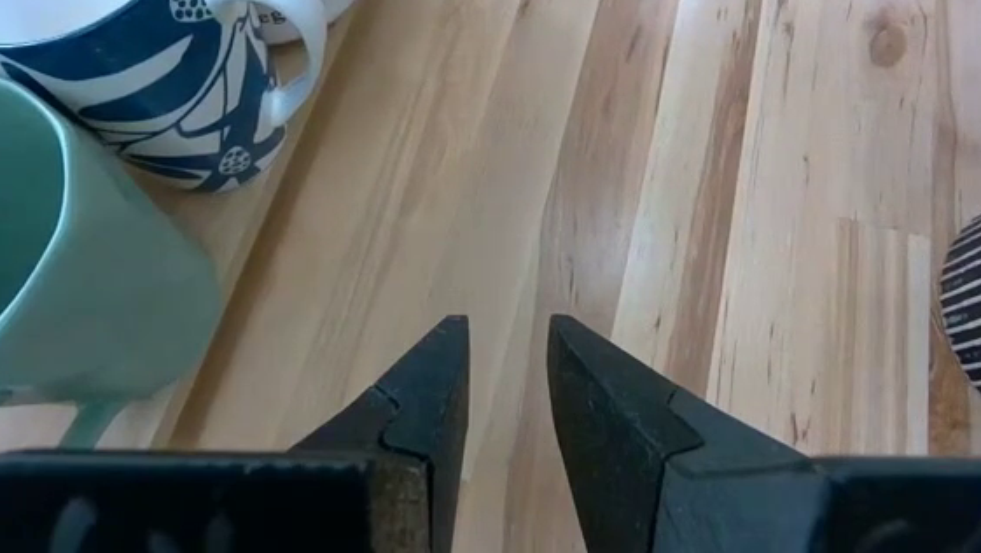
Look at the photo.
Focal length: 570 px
**Question:** In order to align with the blue-patterned mug at [93, 44], should the arm translate left or right?
A. left
B. right
**Answer:** A

**Question:** In order to align with the teal mug at [6, 256], should the arm translate left or right?
A. right
B. left
**Answer:** B

**Question:** Looking down the gripper's axis, how far ahead of the tips is the teal mug at [6, 256]?
A. 0.154 m
B. 0.090 m
**Answer:** B

**Question:** How much approach distance remains between the fingertips and the blue-patterned mug at [93, 44]?
A. 0.015 m
B. 0.031 m
C. 0.063 m
**Answer:** C

**Question:** Up or down, in the image from the gripper's camera, to point the fingers at the blue-patterned mug at [93, 44]?
A. down
B. up
**Answer:** B

